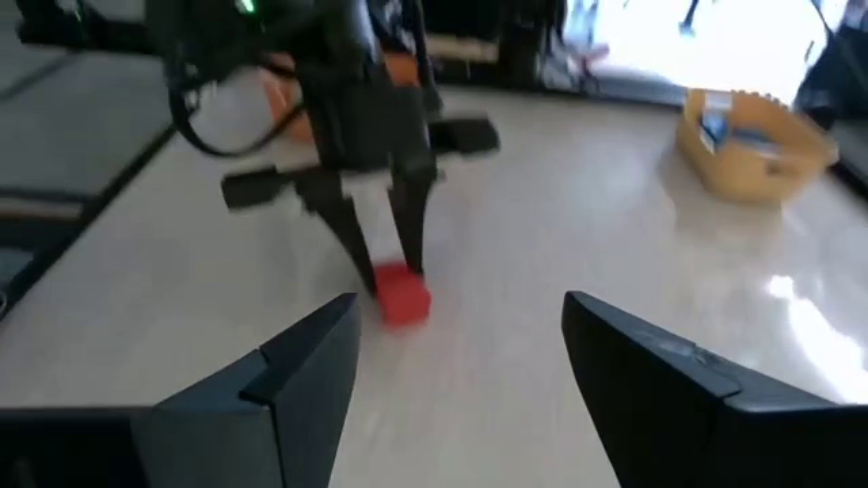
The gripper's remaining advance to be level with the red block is 16.0 cm.
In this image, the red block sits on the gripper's left.
